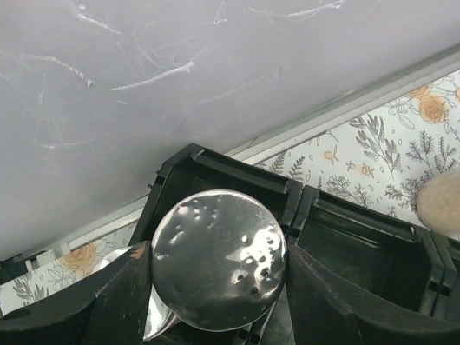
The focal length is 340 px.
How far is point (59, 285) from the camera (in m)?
0.361
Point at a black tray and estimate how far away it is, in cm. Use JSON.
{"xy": [387, 255], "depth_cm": 33.4}
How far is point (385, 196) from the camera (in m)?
0.352
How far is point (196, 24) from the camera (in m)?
0.206
